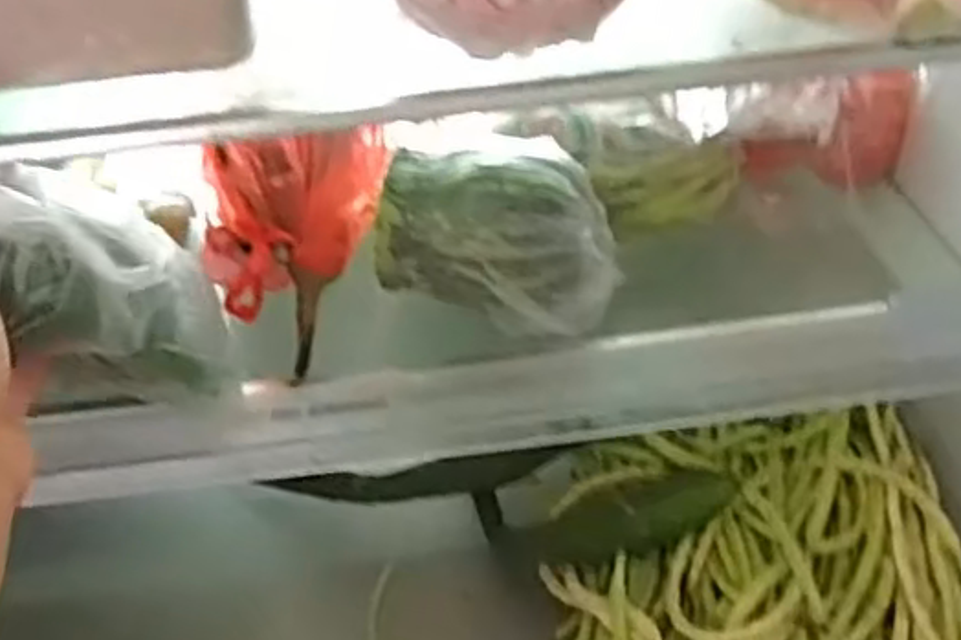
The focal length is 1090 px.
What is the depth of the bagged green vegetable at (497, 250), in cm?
62.9
